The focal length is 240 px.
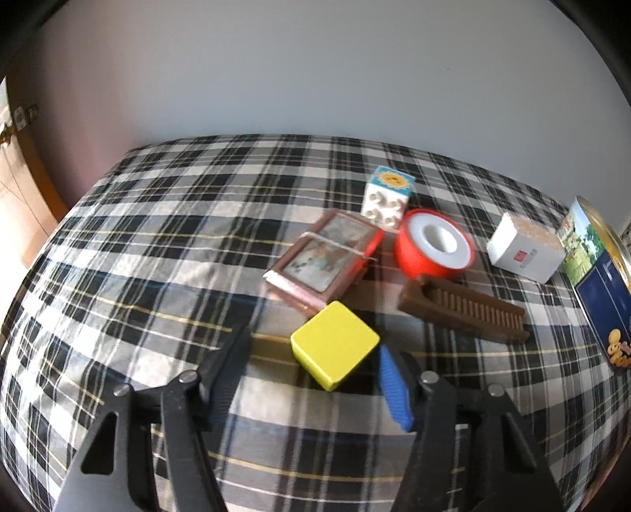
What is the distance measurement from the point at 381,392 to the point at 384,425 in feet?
0.06

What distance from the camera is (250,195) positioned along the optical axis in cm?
20.2

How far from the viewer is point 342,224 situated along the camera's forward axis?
0.498 feet

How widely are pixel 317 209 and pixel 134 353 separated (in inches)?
6.66

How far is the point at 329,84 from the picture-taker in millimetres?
242

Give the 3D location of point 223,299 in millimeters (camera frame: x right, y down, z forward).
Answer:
(-50, 18, 137)

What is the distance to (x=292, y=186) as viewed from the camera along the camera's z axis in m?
0.21

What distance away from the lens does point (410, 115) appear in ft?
0.84

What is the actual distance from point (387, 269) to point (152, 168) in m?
0.31

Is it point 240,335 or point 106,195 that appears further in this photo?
point 106,195

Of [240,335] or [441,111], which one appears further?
[441,111]

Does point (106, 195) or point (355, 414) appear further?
point (106, 195)

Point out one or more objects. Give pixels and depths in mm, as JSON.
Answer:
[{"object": "plaid-covered bench", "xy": [150, 252], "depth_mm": 159}, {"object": "yellow block", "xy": [335, 345], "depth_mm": 100}]

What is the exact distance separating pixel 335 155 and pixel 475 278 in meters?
0.20

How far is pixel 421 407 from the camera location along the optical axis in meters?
0.07

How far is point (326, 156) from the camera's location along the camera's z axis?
253mm

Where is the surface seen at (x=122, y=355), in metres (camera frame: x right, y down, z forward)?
(-0.113, 0.053, 0.108)

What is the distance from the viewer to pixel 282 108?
0.28m
